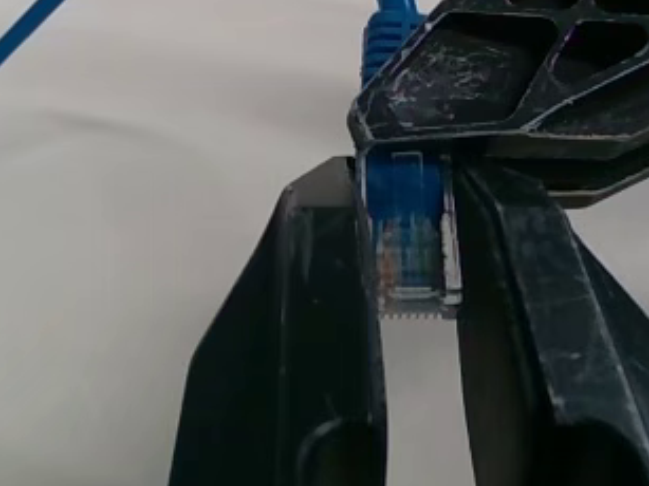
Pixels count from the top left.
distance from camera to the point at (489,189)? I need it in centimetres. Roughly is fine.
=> 8 centimetres
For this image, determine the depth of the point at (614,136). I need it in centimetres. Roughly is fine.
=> 9 centimetres
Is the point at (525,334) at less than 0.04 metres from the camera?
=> No
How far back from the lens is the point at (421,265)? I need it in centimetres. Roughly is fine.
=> 9 centimetres
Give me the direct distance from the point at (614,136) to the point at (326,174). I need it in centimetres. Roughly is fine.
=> 3 centimetres
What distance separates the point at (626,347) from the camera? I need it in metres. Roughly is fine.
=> 0.07 metres
